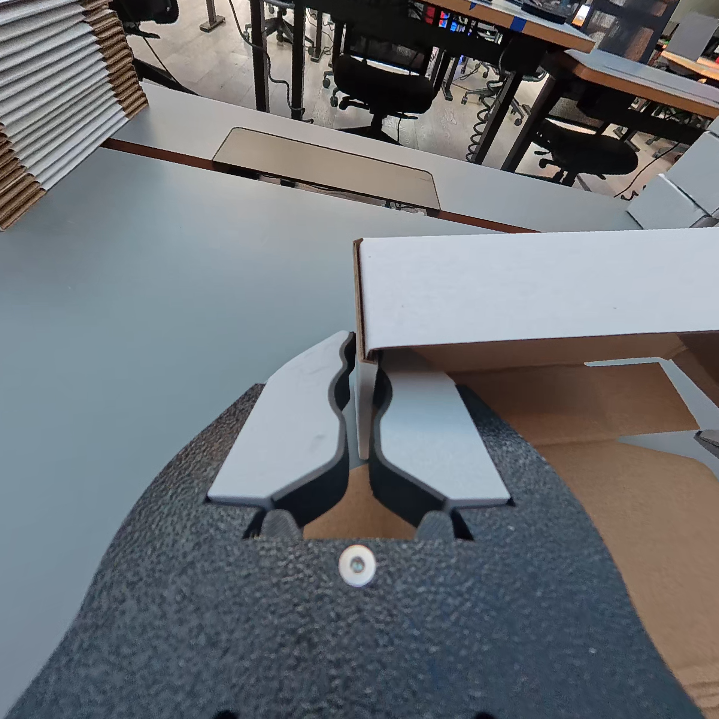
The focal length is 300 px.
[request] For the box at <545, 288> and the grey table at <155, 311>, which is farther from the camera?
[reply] grey table
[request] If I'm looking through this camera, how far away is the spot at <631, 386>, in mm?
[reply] 188
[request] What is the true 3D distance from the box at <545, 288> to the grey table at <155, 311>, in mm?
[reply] 219
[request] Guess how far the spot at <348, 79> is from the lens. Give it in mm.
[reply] 1467
